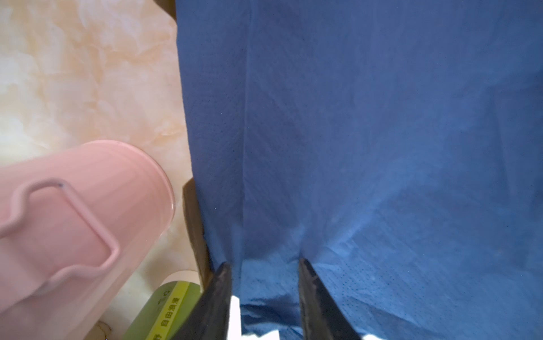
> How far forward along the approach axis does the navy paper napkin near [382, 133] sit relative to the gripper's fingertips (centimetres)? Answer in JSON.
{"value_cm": 2.0}
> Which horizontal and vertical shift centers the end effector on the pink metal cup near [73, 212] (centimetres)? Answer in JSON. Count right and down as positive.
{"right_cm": -8.6, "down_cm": -3.1}
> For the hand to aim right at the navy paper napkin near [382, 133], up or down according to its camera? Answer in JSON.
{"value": "up"}
